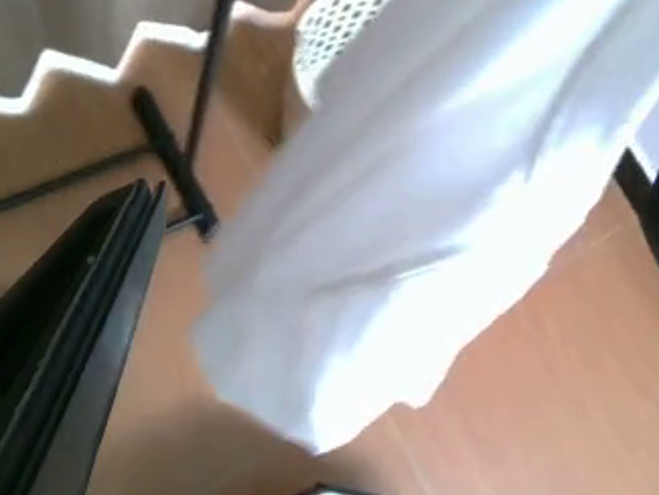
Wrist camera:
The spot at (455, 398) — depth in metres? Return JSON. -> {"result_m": 1.31}
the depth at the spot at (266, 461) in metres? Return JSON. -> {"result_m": 1.21}
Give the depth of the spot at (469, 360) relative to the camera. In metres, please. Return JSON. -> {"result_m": 1.34}
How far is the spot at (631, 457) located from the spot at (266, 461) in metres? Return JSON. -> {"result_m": 0.76}
